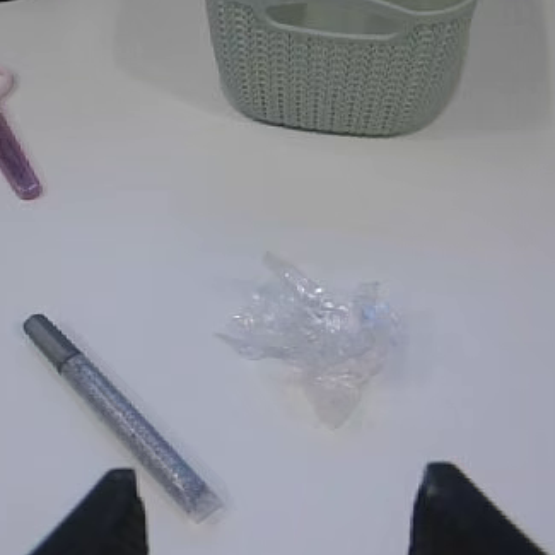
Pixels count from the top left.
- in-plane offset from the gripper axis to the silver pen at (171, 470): left: 0.04 m and down: 0.13 m
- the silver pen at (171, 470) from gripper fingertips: 0.24 m
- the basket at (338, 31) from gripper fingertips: 0.37 m
